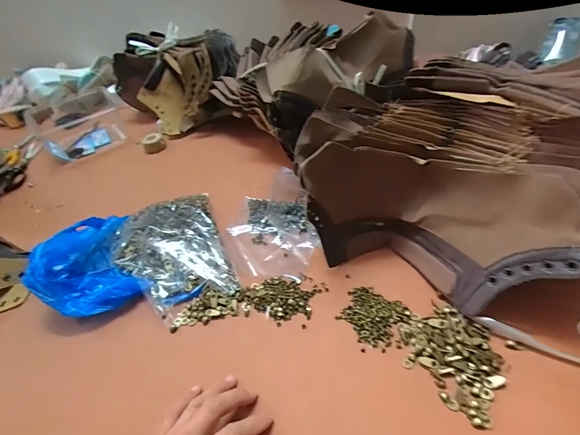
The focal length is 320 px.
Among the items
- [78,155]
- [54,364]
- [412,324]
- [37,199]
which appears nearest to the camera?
[412,324]

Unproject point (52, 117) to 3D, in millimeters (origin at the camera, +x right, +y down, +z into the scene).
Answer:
(-680, -285, 920)

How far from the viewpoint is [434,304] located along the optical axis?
364mm

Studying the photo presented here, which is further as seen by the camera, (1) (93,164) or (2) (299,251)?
(1) (93,164)

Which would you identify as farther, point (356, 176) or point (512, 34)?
point (512, 34)

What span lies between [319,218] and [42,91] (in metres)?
0.991

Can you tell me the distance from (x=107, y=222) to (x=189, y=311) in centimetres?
23.2

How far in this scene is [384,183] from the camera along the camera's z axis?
39.1cm

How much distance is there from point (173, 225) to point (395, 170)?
13.53 inches

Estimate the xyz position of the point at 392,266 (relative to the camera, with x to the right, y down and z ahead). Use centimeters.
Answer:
(13.1, 6.3, 41.0)

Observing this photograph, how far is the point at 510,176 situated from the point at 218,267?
35.4 cm

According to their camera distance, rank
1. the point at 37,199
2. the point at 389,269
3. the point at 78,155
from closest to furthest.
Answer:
the point at 389,269
the point at 37,199
the point at 78,155

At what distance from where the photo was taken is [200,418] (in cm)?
27.7

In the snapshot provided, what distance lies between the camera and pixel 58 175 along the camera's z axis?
0.734 meters

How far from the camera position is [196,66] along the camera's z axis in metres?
0.681

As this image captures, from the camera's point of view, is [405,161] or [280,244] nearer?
[405,161]

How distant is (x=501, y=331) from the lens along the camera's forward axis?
1.083 ft

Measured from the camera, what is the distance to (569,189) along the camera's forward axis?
0.298m

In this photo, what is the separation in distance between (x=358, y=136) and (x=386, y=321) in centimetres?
22.0

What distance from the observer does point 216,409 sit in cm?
27.7

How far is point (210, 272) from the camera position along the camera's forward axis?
0.430 m

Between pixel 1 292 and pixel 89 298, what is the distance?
0.546 feet

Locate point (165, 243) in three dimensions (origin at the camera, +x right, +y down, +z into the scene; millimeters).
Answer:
(-172, 35, 445)
